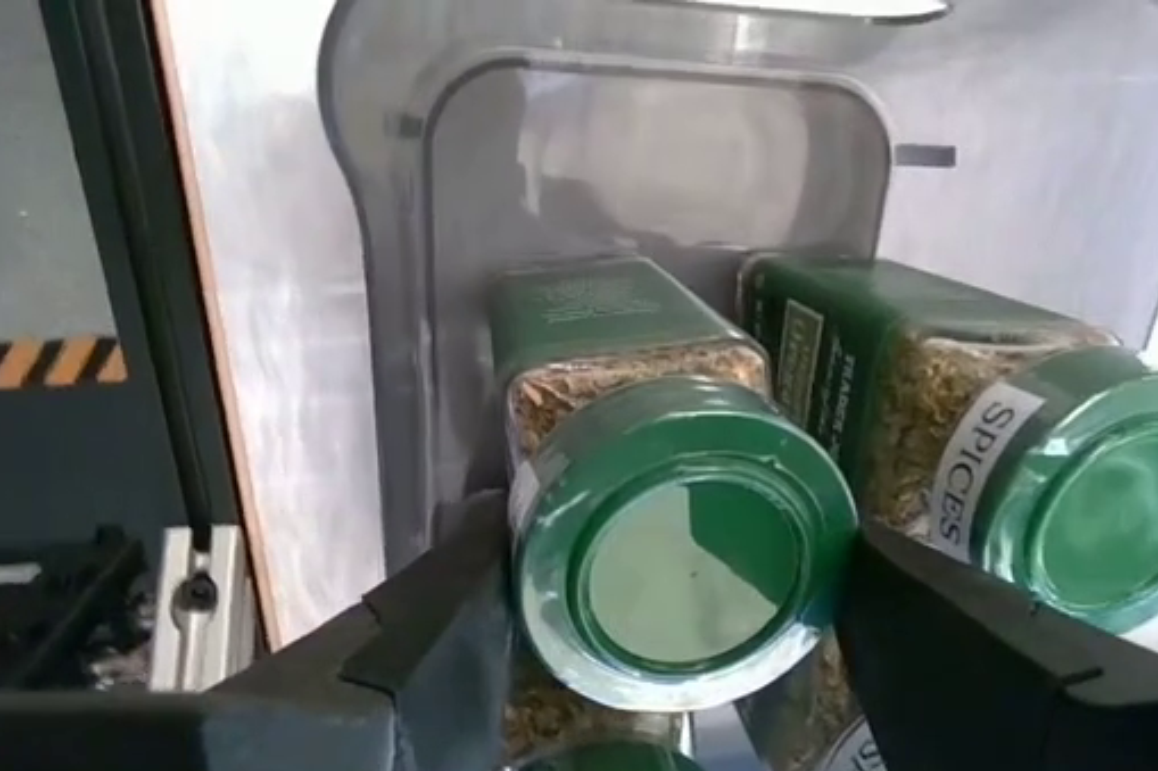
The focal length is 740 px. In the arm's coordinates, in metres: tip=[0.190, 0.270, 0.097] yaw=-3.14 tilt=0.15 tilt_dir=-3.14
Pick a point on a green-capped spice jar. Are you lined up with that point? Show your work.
Green-capped spice jar: pixel (1006, 456)
Going straight down, the gripper lands at: (675, 540)
Offset right in the image ≈ 0.046 m
Offset up in the image ≈ 0.014 m
Image right, in the arm's axes = (cos(yaw), sin(yaw)) = (cos(-3.14), sin(-3.14)) = (-1.000, -0.002)
Image up, in the arm's axes = (-sin(yaw), cos(yaw)) = (0.002, -1.000)
Move = offset right × image right + offset up × image up = 0.046 × (-1.000, -0.002) + 0.014 × (0.002, -1.000) = (-0.046, -0.014) m
Goal = tip + move = (0.190, 0.270) + (-0.046, -0.014) = (0.144, 0.256) m
Length of the move = √((-0.046)² + (-0.014)²) = 0.048 m
Lined up (within 0.02 m)? 0.048 ≥ 0.02, so no
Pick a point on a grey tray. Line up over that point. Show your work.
Grey tray: pixel (392, 251)
Going straight down, the gripper lands at: (675, 540)
Offset right in the image ≈ -0.049 m
Offset up in the image ≈ 0.028 m
Image right, in the arm's axes = (cos(yaw), sin(yaw)) = (cos(-3.14), sin(-3.14)) = (-1.000, -0.002)
Image up, in the arm's axes = (-sin(yaw), cos(yaw)) = (0.002, -1.000)
Move = offset right × image right + offset up × image up = -0.049 × (-1.000, -0.002) + 0.028 × (0.002, -1.000) = (0.049, -0.028) m
Goal = tip + move = (0.190, 0.270) + (0.049, -0.028) = (0.239, 0.242) m
Length of the move = √(0.049² + (-0.028)²) = 0.056 m
Lined up to begin with (within 0.02 m)? 0.056 ≥ 0.02, so no
